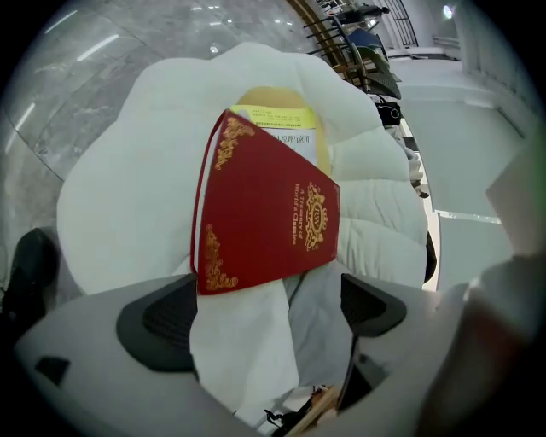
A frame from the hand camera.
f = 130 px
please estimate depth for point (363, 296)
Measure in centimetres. I'd estimate 6.1 cm.
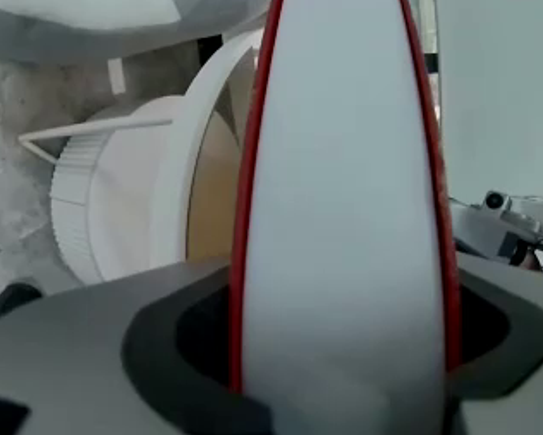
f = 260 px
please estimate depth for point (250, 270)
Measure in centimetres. I'd estimate 9.0 cm.
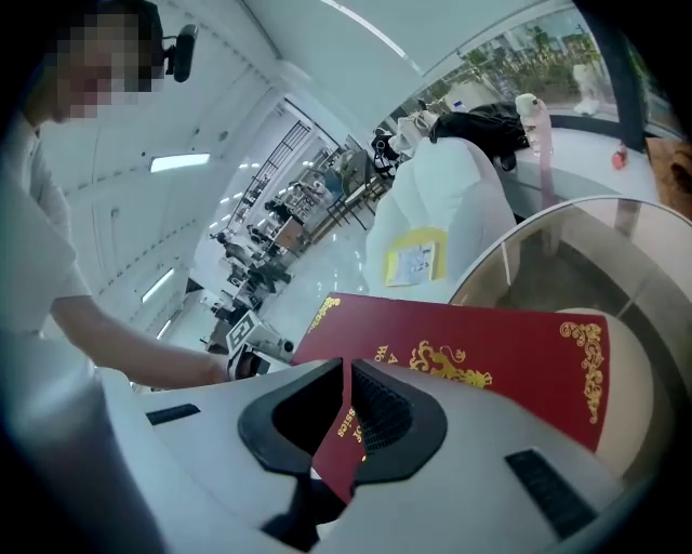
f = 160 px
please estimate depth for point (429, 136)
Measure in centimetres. I'd estimate 44.7 cm.
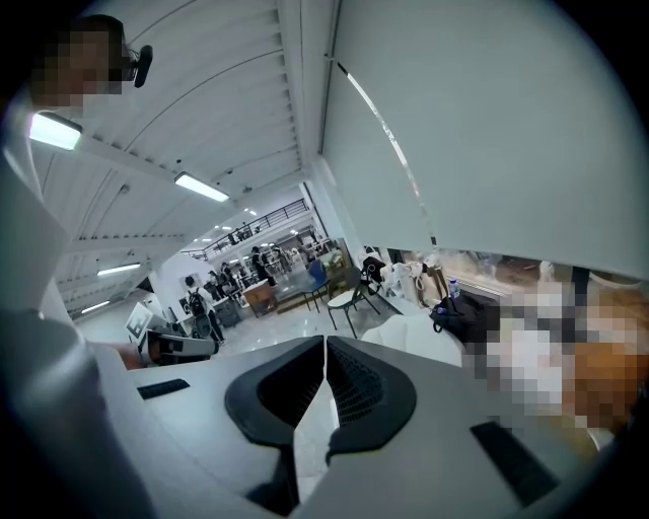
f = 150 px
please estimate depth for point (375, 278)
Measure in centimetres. I'd estimate 184.1 cm.
